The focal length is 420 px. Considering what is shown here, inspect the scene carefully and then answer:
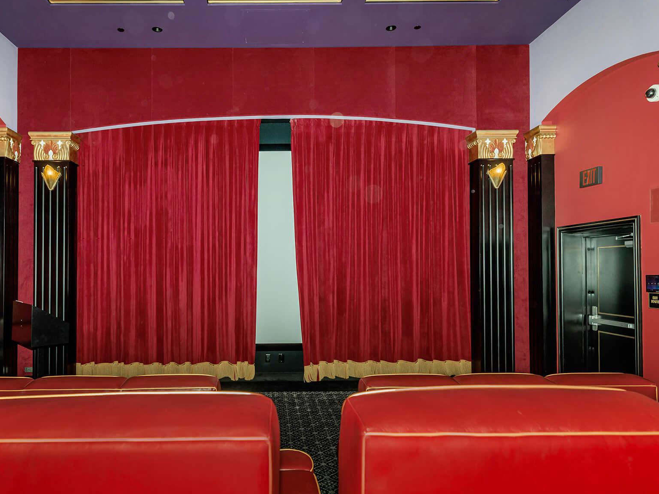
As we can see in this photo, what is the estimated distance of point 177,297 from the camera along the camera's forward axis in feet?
15.6

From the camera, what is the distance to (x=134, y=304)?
4.64 metres

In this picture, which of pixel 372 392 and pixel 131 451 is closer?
pixel 131 451

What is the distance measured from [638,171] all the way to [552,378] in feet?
7.64

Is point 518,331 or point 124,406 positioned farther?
point 518,331

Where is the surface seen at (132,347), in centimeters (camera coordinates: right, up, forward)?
(-230, -118, 457)

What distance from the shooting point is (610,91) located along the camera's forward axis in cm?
423

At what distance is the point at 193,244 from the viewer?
189 inches

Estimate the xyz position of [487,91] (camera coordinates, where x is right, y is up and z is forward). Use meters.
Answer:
(1.74, 1.74, 5.11)

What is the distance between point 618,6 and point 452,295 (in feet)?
9.95

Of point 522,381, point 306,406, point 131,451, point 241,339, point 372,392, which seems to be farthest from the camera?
point 241,339

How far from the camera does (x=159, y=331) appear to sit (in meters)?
4.67

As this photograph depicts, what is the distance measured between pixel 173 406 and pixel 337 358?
423 centimetres

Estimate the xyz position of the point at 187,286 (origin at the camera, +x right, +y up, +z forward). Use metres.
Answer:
(-1.71, -0.48, 4.77)

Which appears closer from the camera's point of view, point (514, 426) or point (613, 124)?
point (514, 426)

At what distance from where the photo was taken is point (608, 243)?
14.2ft

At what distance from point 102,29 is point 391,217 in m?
3.72

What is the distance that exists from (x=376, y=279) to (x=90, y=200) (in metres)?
3.51

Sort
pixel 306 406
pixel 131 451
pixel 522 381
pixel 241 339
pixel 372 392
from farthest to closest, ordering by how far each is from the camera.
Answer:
pixel 241 339
pixel 306 406
pixel 522 381
pixel 372 392
pixel 131 451

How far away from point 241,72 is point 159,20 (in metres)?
0.98

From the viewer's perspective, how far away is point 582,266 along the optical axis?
182 inches

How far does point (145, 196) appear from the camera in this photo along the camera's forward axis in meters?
4.76

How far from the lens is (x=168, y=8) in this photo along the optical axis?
3996mm
